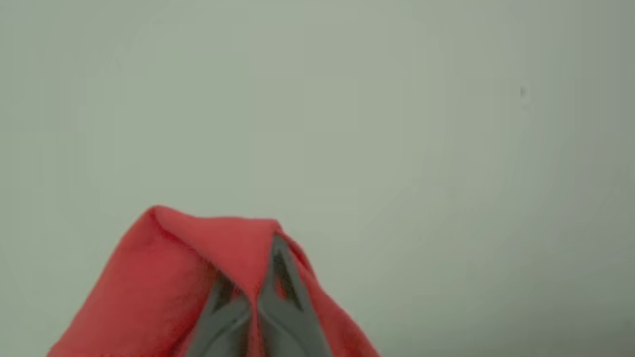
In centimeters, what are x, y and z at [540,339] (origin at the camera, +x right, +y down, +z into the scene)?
(28.5, 20.8, 56.6)

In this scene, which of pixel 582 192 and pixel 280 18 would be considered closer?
pixel 280 18

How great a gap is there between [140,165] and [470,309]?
446mm

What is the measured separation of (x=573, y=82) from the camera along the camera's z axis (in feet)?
1.631

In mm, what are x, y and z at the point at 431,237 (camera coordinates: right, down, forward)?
(134, 71, 524)

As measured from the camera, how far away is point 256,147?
1.580 ft

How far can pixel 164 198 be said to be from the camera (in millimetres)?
481

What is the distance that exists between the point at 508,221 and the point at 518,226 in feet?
0.047

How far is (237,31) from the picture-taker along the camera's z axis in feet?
1.478

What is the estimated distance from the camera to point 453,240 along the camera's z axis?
527mm

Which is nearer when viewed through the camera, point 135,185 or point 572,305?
point 135,185

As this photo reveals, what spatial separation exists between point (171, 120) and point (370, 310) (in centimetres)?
34.1

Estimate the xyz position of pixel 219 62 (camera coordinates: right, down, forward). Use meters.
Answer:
(-0.108, -0.127, 0.456)

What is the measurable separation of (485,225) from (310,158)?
222 mm

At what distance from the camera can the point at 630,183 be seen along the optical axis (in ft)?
1.731

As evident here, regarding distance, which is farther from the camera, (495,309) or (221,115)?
(495,309)

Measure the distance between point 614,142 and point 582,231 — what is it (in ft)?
0.353

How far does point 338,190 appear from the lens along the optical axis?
0.503 m

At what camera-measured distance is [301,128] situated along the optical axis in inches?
18.98

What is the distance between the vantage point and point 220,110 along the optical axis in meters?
0.467

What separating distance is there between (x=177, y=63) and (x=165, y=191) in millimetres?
148
